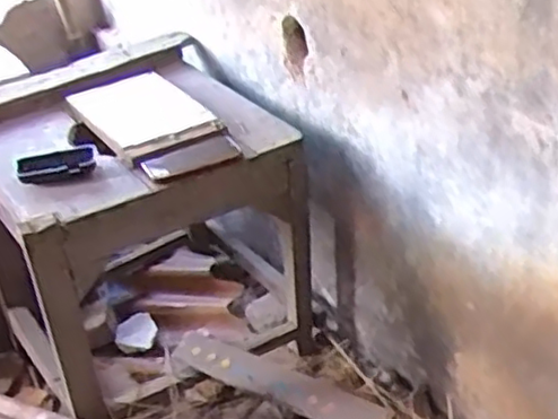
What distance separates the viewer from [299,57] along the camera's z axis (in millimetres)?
1219

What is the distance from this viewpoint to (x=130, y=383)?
1.399 m

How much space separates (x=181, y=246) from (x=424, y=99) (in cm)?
76.5

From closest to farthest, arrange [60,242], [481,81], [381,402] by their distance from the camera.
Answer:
[481,81]
[60,242]
[381,402]

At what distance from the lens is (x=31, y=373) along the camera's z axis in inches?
54.52

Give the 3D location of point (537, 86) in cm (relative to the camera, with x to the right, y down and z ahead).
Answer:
(26.9, -12.8, 82.6)

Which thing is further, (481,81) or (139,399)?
(139,399)

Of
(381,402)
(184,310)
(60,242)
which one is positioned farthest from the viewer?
(184,310)

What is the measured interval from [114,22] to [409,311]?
1.089 meters

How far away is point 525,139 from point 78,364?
29.94 inches

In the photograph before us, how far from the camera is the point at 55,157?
1.145 m

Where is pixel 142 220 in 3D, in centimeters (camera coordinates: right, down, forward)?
(-18.1, 1.5, 106.9)

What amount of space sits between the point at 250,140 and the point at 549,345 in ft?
1.636

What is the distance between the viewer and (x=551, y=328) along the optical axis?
958mm

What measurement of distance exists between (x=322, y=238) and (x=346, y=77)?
30.3cm

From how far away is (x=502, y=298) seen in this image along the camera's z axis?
3.293 feet

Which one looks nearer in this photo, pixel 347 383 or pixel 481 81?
pixel 481 81

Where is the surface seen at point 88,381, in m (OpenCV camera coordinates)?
(-0.298, 0.270, 1.250)

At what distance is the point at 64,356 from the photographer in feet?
4.076

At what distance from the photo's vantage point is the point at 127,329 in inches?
58.64

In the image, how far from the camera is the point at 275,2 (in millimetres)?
1230

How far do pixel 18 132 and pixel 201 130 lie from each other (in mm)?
292

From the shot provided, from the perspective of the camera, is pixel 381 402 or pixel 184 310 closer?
pixel 381 402
